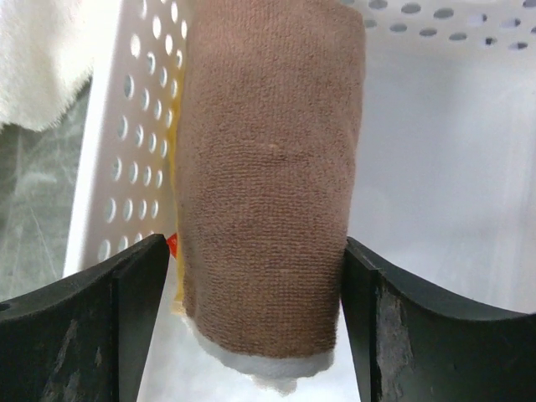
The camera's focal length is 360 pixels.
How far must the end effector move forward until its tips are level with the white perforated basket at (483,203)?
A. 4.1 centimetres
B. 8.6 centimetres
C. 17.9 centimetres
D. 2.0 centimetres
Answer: A. 4.1 centimetres
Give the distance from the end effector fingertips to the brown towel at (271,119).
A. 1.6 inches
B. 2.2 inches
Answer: B. 2.2 inches
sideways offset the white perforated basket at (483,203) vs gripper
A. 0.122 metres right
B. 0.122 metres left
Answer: A. 0.122 metres right
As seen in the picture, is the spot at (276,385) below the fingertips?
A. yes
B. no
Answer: A. yes
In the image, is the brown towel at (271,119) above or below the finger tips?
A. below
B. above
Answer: B. above
